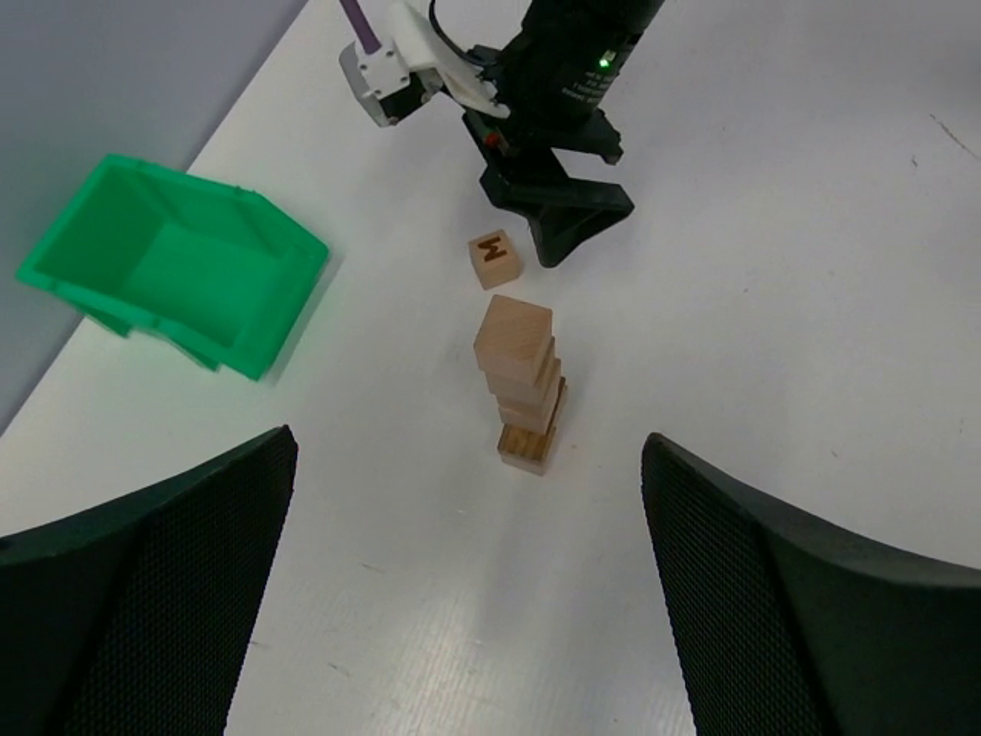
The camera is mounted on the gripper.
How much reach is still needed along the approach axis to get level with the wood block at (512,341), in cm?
10.8 centimeters

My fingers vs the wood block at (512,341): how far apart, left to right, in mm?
Right: 16 millimeters

